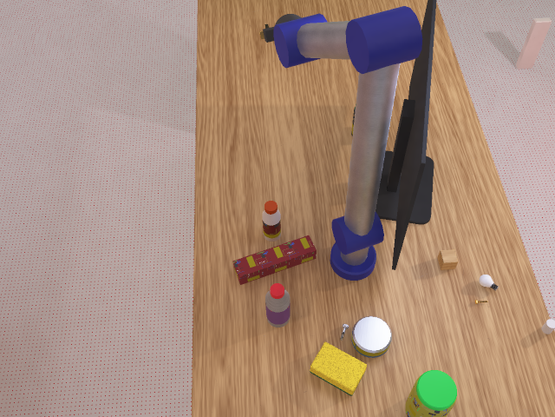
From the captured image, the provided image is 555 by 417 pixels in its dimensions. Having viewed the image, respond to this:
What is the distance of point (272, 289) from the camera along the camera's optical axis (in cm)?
124.7

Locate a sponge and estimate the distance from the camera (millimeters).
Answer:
(338, 368), 1244 millimeters

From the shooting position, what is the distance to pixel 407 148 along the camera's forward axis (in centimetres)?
139.9

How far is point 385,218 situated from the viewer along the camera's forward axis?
1493mm

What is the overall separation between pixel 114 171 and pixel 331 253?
66.24 inches

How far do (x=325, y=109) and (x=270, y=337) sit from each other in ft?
2.32

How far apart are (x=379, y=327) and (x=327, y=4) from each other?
1.17 meters

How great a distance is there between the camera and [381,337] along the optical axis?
1281 millimetres

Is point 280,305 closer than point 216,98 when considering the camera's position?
Yes

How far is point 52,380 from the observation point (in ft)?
7.33

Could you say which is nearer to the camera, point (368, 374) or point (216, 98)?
point (368, 374)

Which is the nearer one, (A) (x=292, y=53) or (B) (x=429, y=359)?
(A) (x=292, y=53)

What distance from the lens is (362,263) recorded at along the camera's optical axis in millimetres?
1387

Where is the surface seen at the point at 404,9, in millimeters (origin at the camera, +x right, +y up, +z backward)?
(189, 295, -895)

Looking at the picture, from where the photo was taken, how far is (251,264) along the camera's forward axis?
138.6 centimetres

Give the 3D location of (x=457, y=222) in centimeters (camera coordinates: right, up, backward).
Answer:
(44.5, -3.5, -148.9)

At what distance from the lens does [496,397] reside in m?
1.24

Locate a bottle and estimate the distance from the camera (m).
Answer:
(271, 221), 1.399 m

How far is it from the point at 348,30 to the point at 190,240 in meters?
1.78
